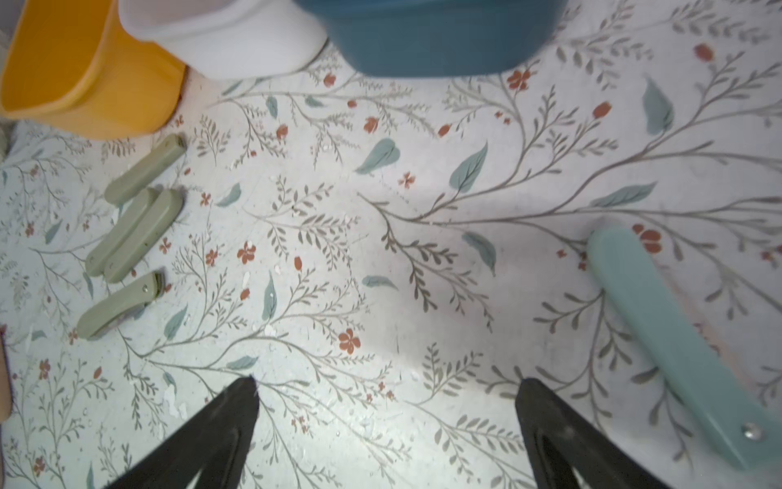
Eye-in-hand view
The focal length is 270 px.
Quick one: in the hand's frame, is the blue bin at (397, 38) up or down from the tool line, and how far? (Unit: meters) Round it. 0.11 meters up
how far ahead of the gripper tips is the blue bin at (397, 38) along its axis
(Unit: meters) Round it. Roughly 0.11 meters
